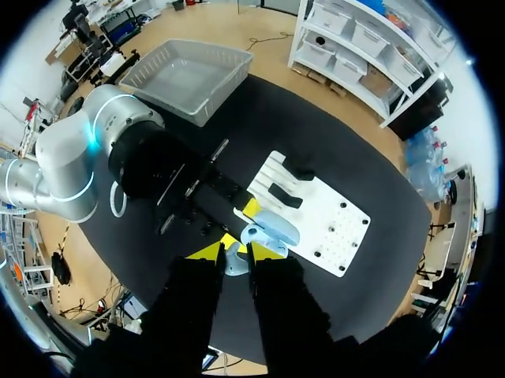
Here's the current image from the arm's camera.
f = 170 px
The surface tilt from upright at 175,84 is 90°.
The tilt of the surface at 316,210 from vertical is 90°.
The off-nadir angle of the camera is 10°.
